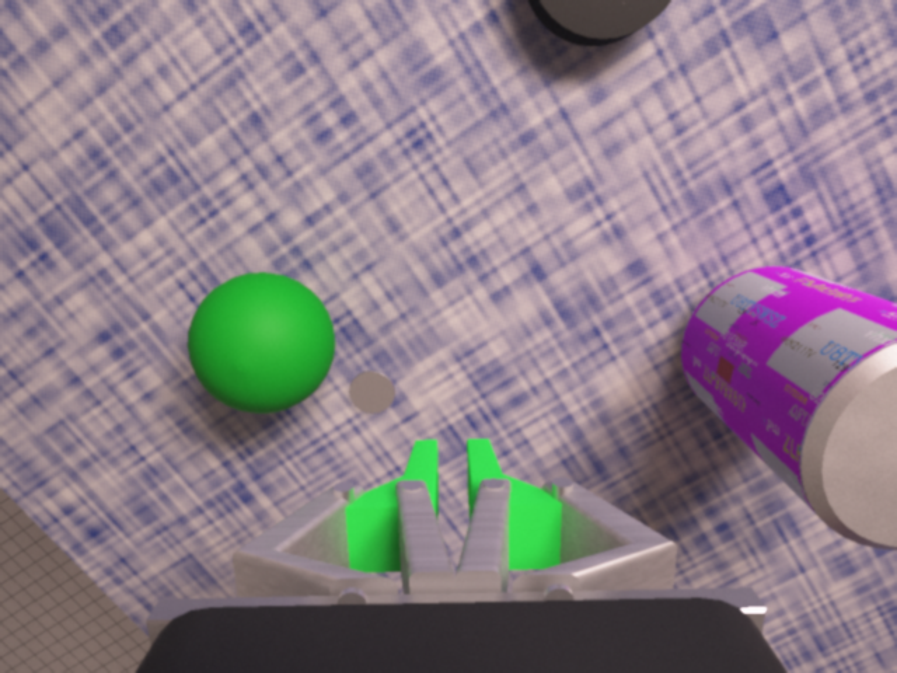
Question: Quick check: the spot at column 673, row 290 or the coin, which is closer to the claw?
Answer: The coin.

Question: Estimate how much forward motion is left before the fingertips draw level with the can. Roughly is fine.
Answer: Roughly 29 millimetres.

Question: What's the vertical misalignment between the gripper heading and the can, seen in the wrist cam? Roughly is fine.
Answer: Up 12 millimetres.

